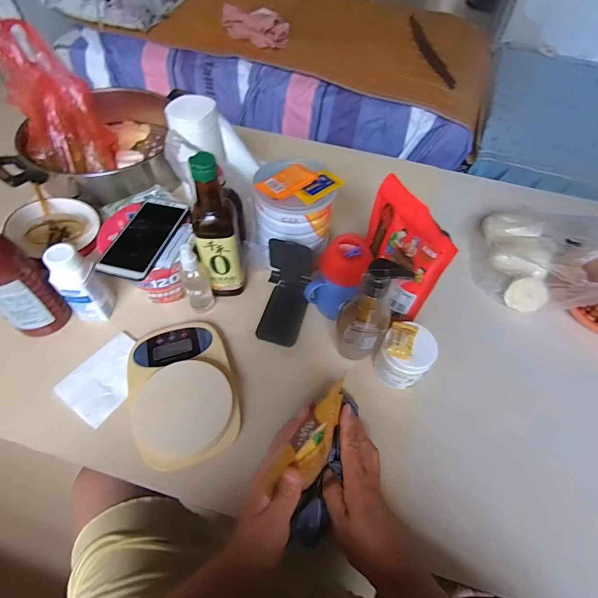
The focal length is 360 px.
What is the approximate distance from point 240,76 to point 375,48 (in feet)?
1.756

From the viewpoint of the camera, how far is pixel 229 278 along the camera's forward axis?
1.911 feet

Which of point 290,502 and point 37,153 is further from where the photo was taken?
point 37,153

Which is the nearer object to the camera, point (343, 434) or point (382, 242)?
point (343, 434)

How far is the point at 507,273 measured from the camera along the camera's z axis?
0.622 m

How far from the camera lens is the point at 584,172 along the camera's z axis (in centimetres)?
118.4

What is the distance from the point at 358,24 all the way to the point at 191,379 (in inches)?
62.80

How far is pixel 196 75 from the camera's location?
1.320 m

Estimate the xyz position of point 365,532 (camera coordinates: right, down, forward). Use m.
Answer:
(0.068, 0.238, 0.371)

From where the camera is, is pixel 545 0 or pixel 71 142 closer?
pixel 71 142

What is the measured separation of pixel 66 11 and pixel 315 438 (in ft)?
5.959

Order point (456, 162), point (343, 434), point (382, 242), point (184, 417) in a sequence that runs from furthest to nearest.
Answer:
point (456, 162)
point (382, 242)
point (184, 417)
point (343, 434)

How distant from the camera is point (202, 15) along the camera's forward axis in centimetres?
142.1

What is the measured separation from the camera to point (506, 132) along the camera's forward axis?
1.156 meters

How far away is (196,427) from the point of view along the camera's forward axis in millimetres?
471

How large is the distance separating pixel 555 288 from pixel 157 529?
0.710 m

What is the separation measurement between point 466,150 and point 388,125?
0.883ft

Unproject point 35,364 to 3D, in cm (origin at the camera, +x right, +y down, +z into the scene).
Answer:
(-52.6, 13.2, 73.6)

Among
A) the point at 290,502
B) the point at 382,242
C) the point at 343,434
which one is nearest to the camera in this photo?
the point at 290,502

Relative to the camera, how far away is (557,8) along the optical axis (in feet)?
4.526

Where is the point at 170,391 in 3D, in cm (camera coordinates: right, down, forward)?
(-16.6, 12.0, 47.4)

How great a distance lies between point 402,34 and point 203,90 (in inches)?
32.09

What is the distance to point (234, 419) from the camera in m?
0.494
